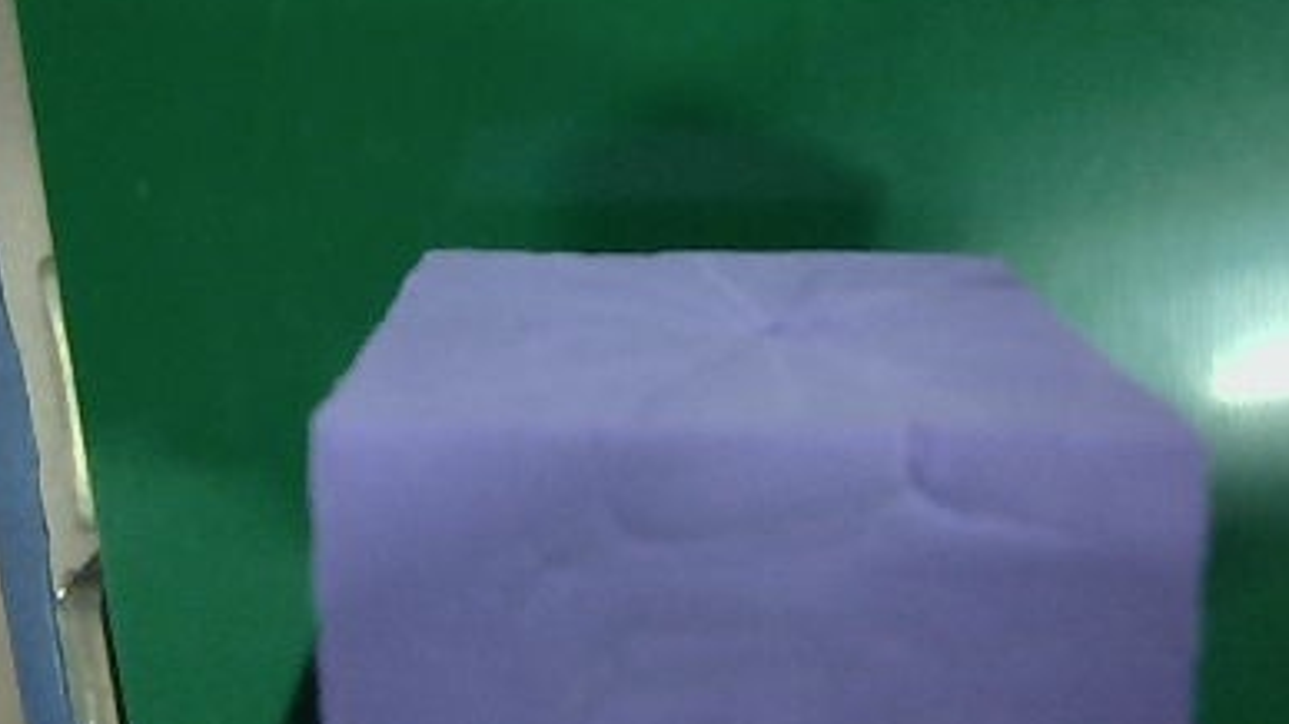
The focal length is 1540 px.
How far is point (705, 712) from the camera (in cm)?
11.0
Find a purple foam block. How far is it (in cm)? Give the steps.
Pixel: (759, 582)
Opposite edges: (320, 592), (1197, 592)
Size in the image = 1197 - 320 = 877 px
Physical size: about 6.2 cm
Distance = focal length * physical size / size in the image = 1540 * 6.2 / 877 = 10.9 cm
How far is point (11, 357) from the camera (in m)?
0.25
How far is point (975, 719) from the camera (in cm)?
11.0
